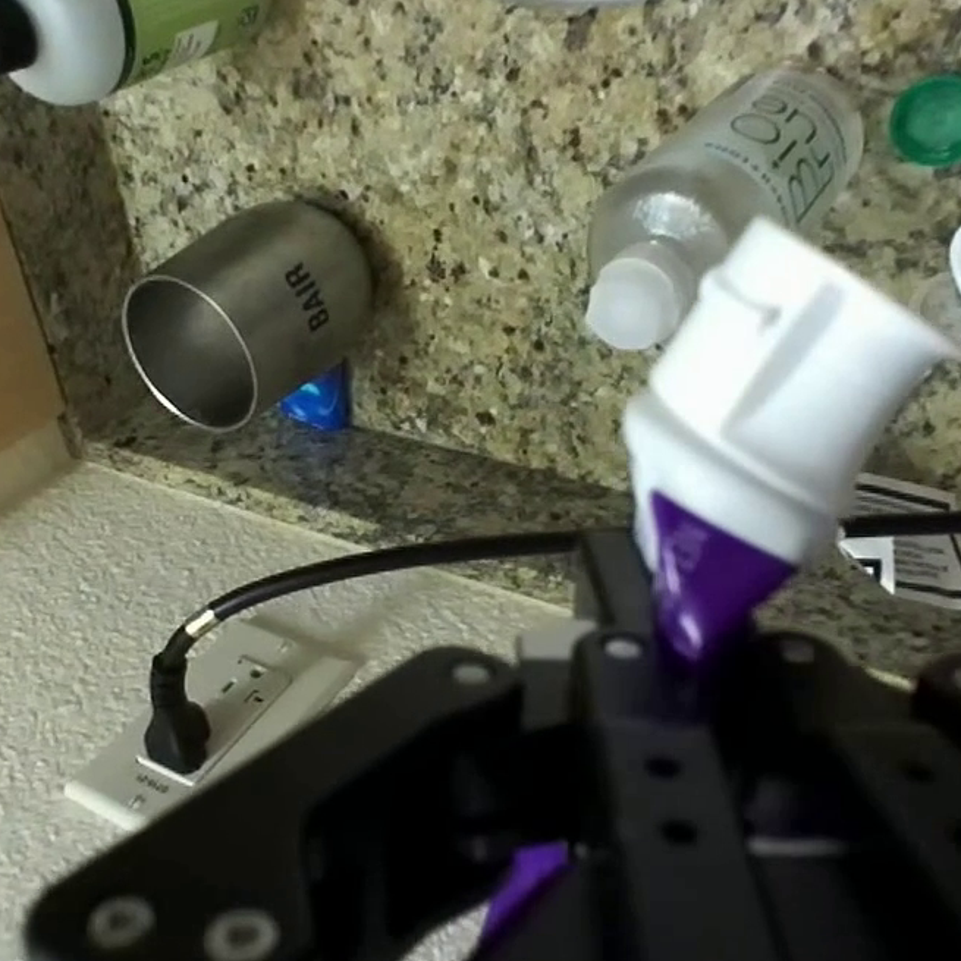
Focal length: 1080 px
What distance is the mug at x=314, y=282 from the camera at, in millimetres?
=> 499
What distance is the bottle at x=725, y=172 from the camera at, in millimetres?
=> 319
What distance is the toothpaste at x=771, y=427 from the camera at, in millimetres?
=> 123
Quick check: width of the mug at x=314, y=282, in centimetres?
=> 8.1
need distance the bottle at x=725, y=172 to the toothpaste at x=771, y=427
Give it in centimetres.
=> 21.8
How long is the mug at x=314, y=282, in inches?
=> 4.9
